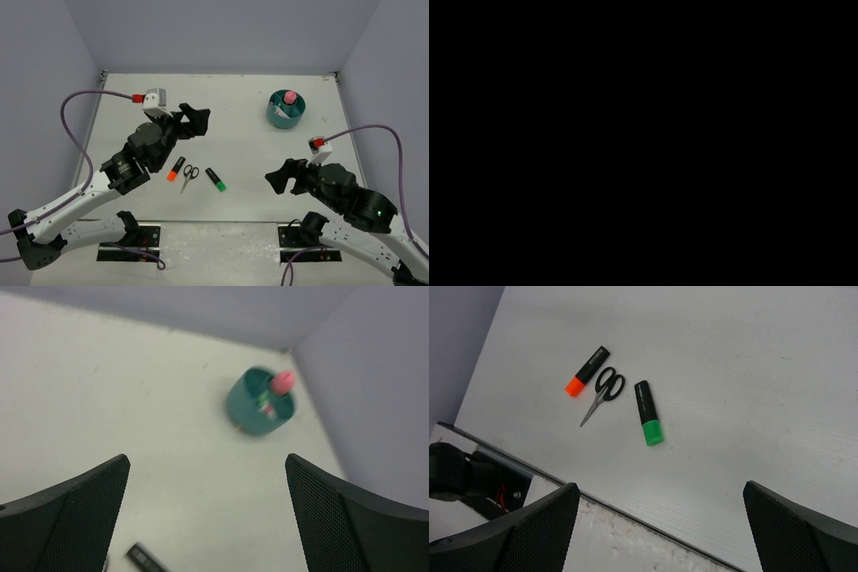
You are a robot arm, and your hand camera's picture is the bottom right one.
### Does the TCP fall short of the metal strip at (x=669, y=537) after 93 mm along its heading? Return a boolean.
false

